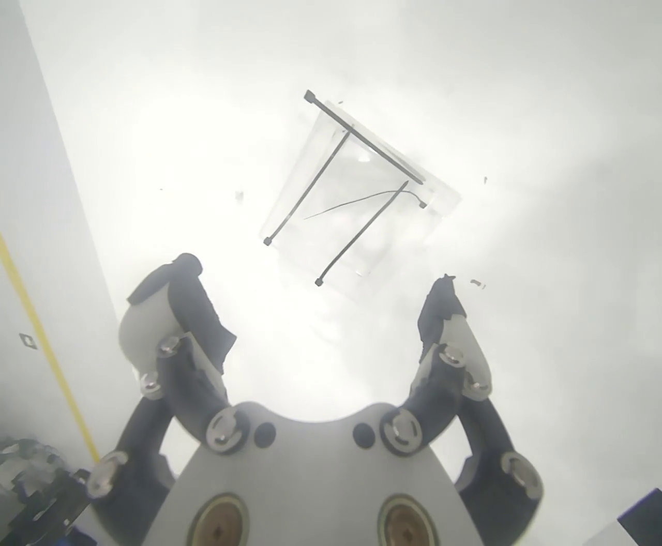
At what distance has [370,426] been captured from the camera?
0.061 meters

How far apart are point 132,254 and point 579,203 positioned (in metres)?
0.389

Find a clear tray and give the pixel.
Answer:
[305,176]

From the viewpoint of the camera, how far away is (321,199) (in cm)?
18.7

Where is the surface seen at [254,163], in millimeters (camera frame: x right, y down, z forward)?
(-52, -88, 189)

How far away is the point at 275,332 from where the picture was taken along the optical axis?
249 millimetres

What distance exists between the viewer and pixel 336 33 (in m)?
0.147

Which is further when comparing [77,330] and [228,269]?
[77,330]

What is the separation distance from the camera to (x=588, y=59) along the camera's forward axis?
126 mm

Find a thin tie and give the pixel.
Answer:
(357, 199)

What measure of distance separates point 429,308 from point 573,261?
138mm

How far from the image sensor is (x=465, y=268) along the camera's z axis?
18.0 centimetres

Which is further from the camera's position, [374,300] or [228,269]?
[228,269]

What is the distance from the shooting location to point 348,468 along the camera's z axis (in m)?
0.053

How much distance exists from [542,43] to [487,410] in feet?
0.632

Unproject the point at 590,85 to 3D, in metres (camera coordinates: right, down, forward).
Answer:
(0.153, -0.105, 0.129)

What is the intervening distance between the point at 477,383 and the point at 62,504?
13.933 feet

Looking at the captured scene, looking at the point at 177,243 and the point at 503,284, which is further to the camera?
the point at 177,243

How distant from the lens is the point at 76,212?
116.1 centimetres

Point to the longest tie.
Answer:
(364, 139)
